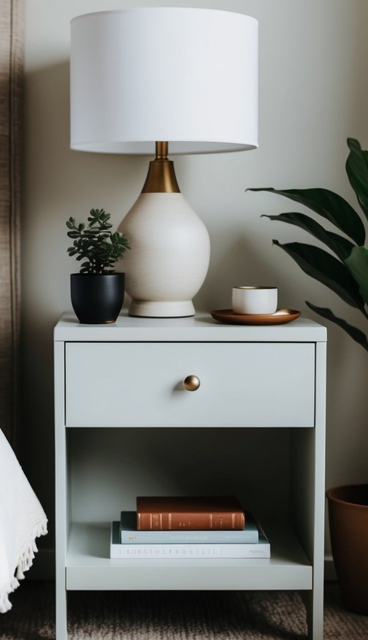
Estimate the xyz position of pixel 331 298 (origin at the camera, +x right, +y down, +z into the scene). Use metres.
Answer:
(0.36, -0.05, 2.04)

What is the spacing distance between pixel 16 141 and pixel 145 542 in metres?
0.93

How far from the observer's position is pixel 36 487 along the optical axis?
2043 millimetres

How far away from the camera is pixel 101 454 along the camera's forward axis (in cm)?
202

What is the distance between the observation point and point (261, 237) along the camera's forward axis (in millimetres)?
2014

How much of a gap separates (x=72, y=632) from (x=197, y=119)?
1070 millimetres

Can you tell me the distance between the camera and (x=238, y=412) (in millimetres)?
1641

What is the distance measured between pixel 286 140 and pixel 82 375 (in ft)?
2.60

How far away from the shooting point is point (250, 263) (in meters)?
2.02

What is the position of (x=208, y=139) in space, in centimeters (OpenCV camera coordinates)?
(5, -35, 161)

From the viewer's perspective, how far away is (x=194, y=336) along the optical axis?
1614mm

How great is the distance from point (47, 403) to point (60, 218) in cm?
45

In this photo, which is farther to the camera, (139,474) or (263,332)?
(139,474)

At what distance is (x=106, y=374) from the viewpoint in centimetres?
161

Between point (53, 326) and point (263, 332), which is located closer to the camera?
point (263, 332)

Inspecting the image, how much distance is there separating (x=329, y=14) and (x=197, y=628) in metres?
1.41

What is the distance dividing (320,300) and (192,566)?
0.72m

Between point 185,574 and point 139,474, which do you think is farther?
point 139,474

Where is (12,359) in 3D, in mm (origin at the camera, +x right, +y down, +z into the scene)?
(-394, 90, 1899)

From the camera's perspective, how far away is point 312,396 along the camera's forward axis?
1.65 meters

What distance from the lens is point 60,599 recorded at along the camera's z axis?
1651mm
